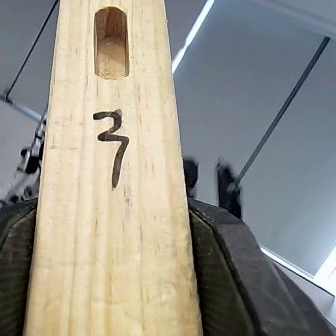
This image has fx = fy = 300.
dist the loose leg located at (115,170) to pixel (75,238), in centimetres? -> That's roughly 2.0 cm.
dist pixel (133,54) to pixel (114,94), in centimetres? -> That's roughly 1.7 cm.
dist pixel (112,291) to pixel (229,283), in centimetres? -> That's roughly 2.5 cm.
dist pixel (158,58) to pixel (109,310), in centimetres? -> That's roughly 7.5 cm.
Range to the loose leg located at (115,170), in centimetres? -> I'd estimate 7.8 cm.
